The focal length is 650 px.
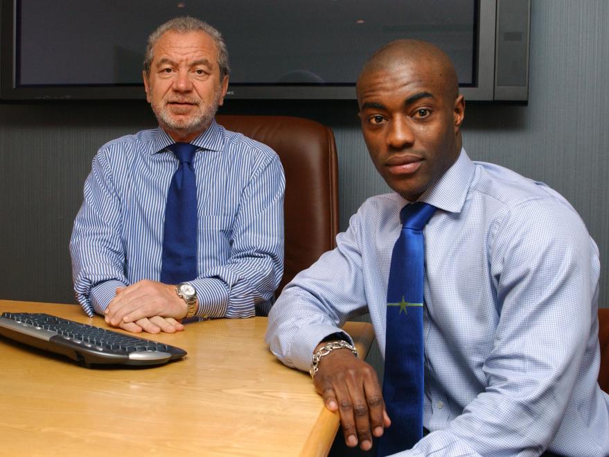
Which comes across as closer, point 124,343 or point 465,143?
point 124,343

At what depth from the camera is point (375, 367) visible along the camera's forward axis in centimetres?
220

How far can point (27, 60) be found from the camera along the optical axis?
2.24 m

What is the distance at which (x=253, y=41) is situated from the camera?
2.07 m

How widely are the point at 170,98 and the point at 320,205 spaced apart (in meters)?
0.50

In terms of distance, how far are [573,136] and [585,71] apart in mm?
192

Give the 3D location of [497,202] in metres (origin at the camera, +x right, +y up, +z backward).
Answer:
(0.30, 0.04, -1.03)

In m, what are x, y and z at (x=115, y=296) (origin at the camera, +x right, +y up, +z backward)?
(-0.39, -0.14, -1.34)

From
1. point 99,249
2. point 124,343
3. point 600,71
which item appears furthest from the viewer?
point 600,71

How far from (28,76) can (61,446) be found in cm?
188

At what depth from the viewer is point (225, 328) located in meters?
1.27

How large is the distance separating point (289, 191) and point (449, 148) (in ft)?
2.65

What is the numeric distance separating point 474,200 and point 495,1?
107 centimetres

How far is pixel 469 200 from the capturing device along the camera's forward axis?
3.53 feet

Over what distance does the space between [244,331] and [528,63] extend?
1.22 meters

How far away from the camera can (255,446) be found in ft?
2.21

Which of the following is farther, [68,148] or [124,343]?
[68,148]

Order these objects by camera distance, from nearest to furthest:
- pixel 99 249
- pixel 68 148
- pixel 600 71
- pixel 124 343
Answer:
pixel 124 343, pixel 99 249, pixel 600 71, pixel 68 148

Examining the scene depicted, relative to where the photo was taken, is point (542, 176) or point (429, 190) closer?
point (429, 190)

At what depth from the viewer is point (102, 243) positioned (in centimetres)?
156

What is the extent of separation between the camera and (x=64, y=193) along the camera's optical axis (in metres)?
2.35

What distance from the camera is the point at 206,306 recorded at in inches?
52.6

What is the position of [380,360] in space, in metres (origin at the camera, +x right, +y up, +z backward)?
(0.25, -0.44, -2.18)
